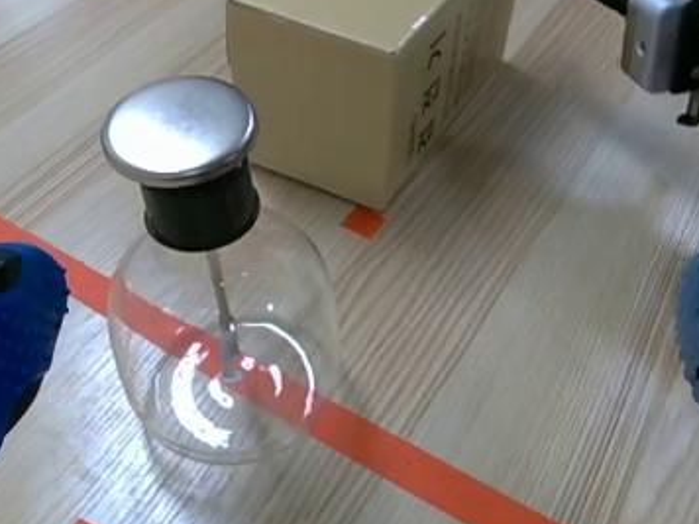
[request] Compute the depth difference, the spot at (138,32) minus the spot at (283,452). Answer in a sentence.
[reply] Compared with the spot at (283,452), the spot at (138,32) is farther from the lens by 21.1 centimetres.
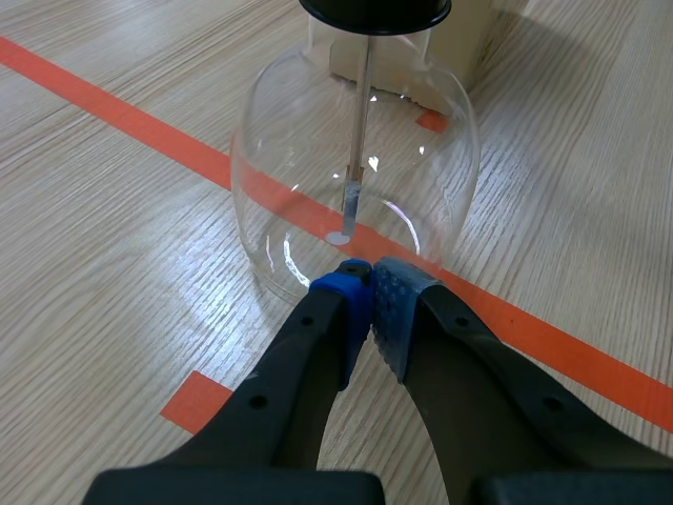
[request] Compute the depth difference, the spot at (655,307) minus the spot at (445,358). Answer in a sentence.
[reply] Compared with the spot at (445,358), the spot at (655,307) is farther from the lens by 10.2 centimetres.
